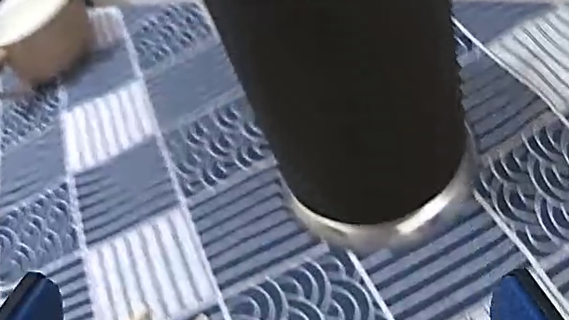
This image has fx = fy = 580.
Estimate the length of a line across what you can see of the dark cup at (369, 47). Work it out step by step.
Physical size ≈ 9.5 cm
Endpoints: (249, 100), (450, 12)
Size in pixels = √((450 - 249)² + (100 - 12)²) = 219 px
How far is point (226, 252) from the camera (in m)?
0.325
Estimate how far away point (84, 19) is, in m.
0.502
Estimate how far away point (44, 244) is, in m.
0.374
